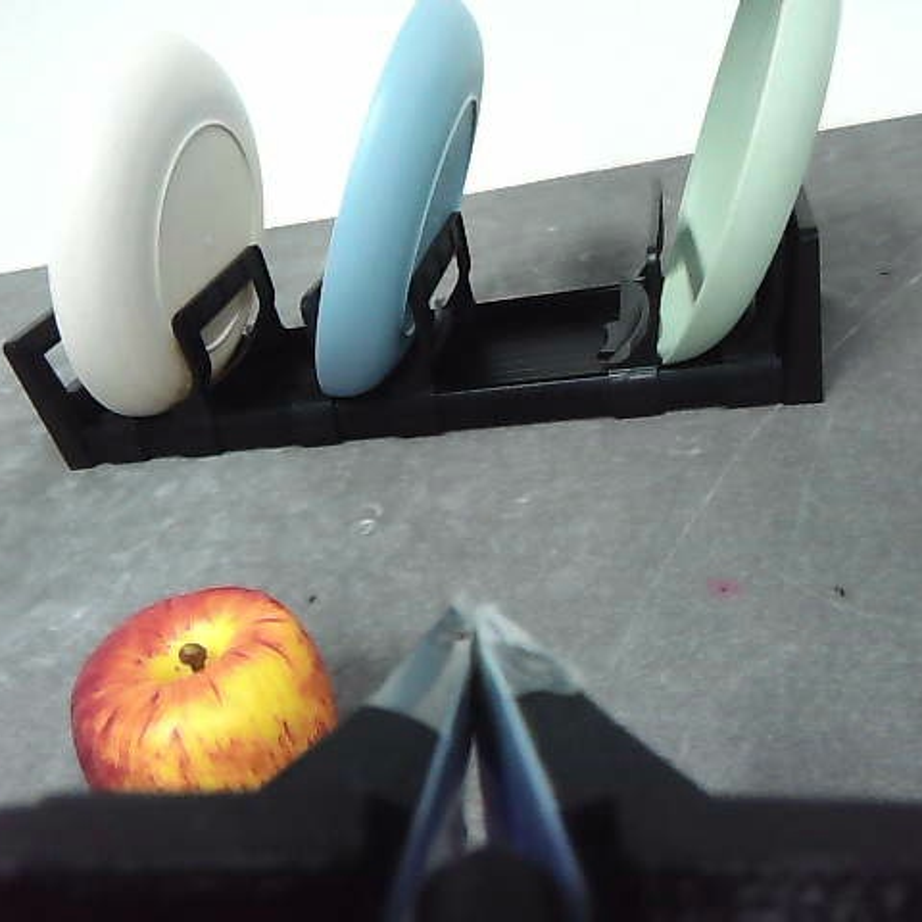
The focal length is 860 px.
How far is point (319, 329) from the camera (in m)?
0.37
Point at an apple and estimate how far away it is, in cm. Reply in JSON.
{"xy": [206, 692], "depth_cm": 22.4}
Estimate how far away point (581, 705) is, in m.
0.10
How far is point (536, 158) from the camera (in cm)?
75.0
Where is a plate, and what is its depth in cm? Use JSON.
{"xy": [164, 196], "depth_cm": 40.1}
